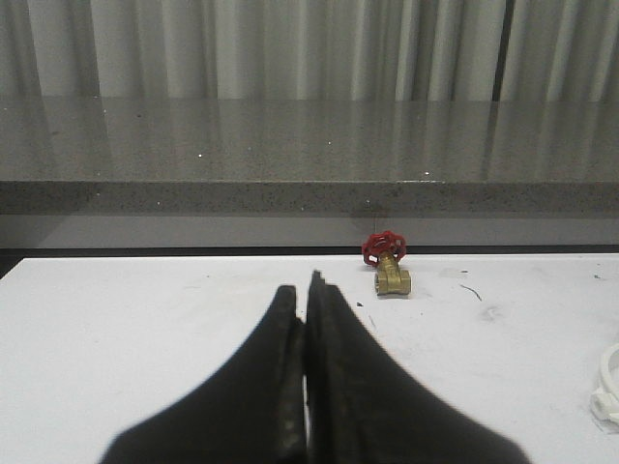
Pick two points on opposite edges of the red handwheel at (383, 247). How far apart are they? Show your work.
True span ≈ 4.9 cm
Endpoints: (362, 253), (404, 242)
Span in the image = √((404 − 362)² + (253 − 242)²) = 43 px
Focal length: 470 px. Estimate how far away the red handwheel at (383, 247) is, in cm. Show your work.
Distance = focal length × true span / span in the image = 470 × 4.9 / 43 = 53.6 cm
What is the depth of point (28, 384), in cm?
36.8
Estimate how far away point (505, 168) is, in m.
0.598
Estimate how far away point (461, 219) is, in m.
0.576
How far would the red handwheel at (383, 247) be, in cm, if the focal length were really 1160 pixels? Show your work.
Distance = focal length × true span / span in the image = 1160 × 4.9 / 43 = 132.2 cm
